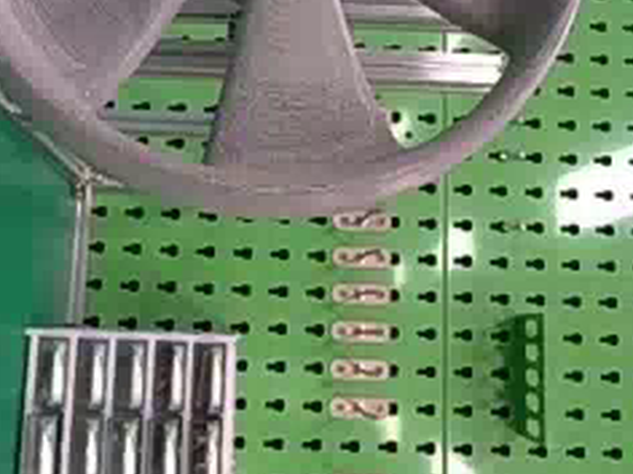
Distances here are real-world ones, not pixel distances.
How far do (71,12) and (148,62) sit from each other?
6.05 inches

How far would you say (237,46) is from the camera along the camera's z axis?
250mm

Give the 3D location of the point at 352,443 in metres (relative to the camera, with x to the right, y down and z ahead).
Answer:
(0.046, 0.273, 0.764)

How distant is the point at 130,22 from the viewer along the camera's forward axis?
9.74 inches

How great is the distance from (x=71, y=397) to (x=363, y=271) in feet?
1.314

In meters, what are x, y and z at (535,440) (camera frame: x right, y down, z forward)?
(0.270, 0.255, 0.741)

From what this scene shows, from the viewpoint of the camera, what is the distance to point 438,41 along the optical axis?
853 millimetres

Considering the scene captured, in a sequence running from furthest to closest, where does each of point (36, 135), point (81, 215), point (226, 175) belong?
1. point (81, 215)
2. point (36, 135)
3. point (226, 175)

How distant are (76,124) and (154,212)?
1.871 feet

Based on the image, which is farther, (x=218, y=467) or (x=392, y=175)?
(x=218, y=467)

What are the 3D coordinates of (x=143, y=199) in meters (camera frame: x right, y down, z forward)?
(-0.238, -0.052, 0.777)

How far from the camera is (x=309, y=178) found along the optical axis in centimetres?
23.9

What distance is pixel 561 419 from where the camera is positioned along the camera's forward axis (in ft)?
2.598

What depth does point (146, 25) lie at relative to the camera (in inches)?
9.78

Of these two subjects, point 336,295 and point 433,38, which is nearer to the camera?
point 336,295

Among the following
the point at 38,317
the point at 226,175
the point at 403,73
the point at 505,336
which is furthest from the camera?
the point at 505,336

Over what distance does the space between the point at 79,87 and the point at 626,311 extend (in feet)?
2.619

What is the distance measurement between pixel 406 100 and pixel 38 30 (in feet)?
2.139

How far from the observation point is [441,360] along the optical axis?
78.6 cm

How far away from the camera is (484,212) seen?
2.699 feet

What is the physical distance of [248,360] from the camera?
0.758 metres

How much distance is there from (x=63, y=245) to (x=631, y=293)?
2.491ft

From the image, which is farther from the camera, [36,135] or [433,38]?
[433,38]
